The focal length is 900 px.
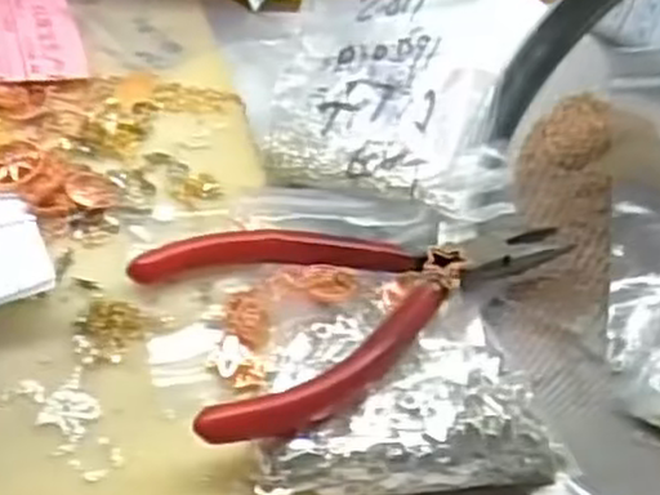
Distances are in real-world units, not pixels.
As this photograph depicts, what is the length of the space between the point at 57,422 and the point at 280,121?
0.13 meters

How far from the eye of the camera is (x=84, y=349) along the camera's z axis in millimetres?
240

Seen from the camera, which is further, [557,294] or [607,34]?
[607,34]

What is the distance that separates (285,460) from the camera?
0.696ft

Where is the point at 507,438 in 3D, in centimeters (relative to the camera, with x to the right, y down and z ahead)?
(4.4, 4.7, 22.2)

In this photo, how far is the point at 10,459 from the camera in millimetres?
217

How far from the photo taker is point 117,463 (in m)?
0.22

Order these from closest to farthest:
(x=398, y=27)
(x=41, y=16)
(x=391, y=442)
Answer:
(x=391, y=442) → (x=398, y=27) → (x=41, y=16)

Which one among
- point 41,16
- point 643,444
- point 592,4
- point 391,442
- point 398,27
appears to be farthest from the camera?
point 41,16

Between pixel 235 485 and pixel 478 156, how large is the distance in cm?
12.7

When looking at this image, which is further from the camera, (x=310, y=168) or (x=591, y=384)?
(x=310, y=168)

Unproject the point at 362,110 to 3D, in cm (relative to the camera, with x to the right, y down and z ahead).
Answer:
(1.1, -4.5, 29.2)

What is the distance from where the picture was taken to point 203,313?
0.25 meters

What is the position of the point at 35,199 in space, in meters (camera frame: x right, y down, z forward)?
(-0.090, -0.015, 0.274)

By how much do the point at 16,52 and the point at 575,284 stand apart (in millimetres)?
209

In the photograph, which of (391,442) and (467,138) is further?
(467,138)

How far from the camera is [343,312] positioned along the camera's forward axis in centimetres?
25.2

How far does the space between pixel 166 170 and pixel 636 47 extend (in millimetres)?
189

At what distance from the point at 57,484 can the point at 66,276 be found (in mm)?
67

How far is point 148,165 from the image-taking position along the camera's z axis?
29.8 cm

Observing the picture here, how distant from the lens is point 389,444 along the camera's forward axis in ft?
0.70

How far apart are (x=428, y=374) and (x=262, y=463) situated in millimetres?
50

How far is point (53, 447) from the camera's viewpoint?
21.9 centimetres
